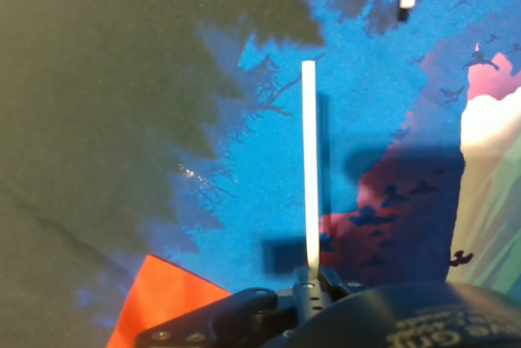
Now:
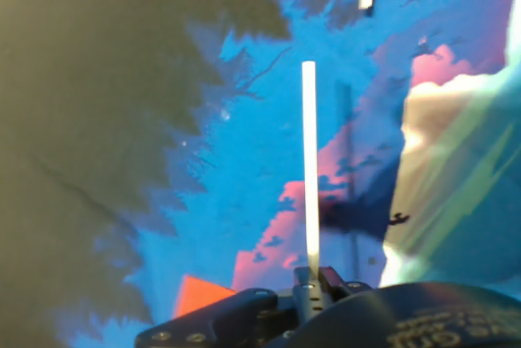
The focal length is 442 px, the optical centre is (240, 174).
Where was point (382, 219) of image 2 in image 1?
[441, 259]
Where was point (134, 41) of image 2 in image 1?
[137, 48]
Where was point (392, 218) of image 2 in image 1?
[453, 258]
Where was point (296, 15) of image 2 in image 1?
[330, 17]
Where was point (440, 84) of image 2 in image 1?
[498, 97]
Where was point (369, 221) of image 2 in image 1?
[426, 262]
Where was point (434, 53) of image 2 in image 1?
[489, 62]
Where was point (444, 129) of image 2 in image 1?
[507, 150]
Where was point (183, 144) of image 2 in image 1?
[194, 169]
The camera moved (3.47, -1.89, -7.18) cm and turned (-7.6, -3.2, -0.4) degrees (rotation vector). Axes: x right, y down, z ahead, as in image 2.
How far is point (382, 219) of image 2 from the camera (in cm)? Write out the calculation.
Match in image 1: (441, 259)
Lens distortion: small
With the camera's turn undone = (441, 259) rotated by (7.6, 3.2, 0.4) degrees = (467, 202)
Disparity in x = 467 - 382 = 85 px
Pixels from centre = 467 - 240 = 227 px
Depth = (focal length × move right - pixels from centre × move ahead) / disparity = (442 × 3.47 - 227 × (-7.18)) / 85 = (1533.74 - (-1629.86)) / 85 = 3163.6 / 85 = 37.2 cm
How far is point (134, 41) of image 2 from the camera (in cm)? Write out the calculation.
Match in image 1: (137, 48)
Lens distortion: small
With the camera's turn undone = (137, 48) rotated by (7.6, 3.2, 0.4) degrees = (160, -17)
Disparity in y = -17 - 41 = -58 px
Pixels from centre = -17 - 174 = -191 px
Depth = (focal length × move down - pixels from centre × move ahead) / disparity = (442 × (-1.89) - (-191) × (-7.18)) / (-58) = (-835.38 - 1371.38) / (-58) = -2206.76 / (-58) = 38.0 cm
